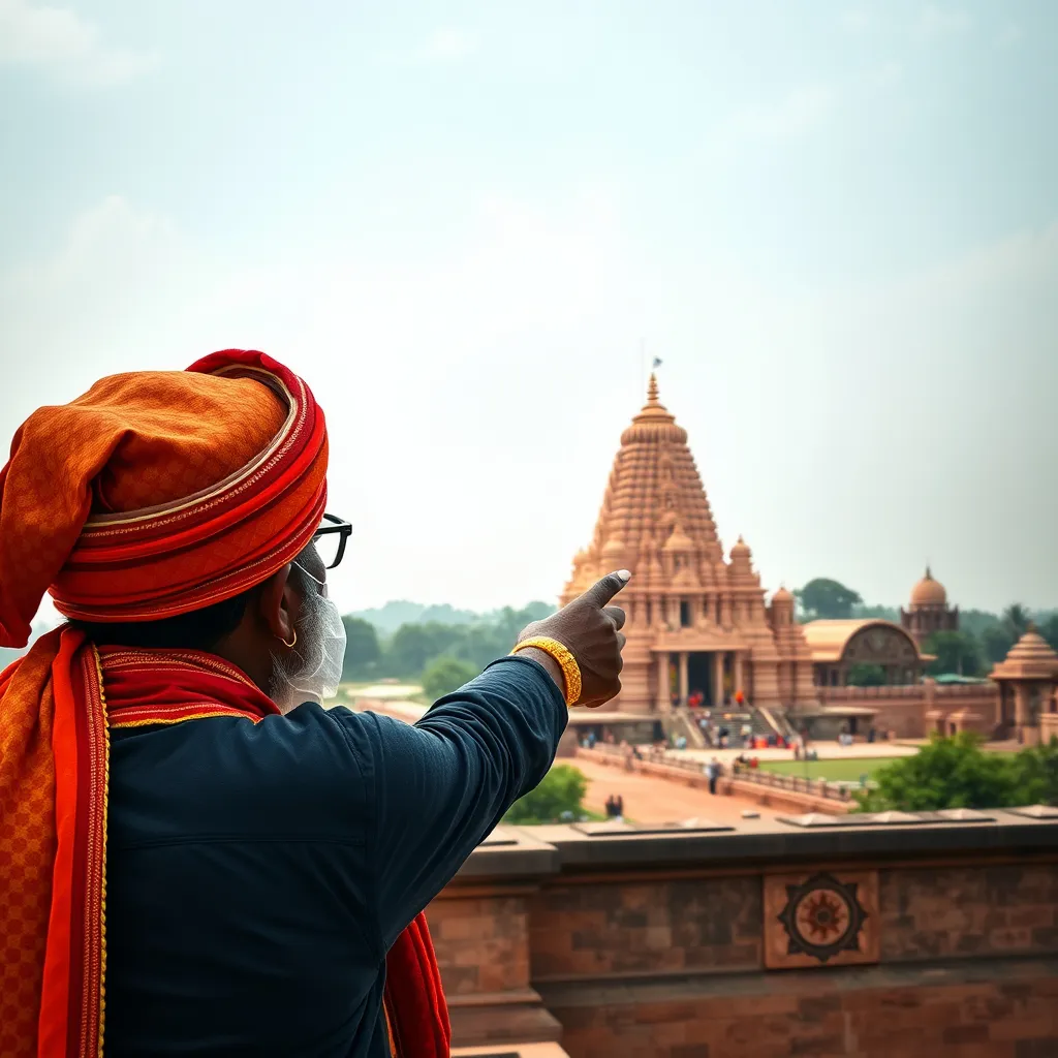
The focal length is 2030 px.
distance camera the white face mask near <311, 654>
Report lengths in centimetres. 230.3 cm
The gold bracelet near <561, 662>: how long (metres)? 0.082 m
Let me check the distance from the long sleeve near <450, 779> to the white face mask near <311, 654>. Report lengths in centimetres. 26.1 cm
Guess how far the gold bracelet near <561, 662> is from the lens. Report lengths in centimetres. 230.1 cm
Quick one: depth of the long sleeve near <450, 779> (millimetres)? 2140 mm
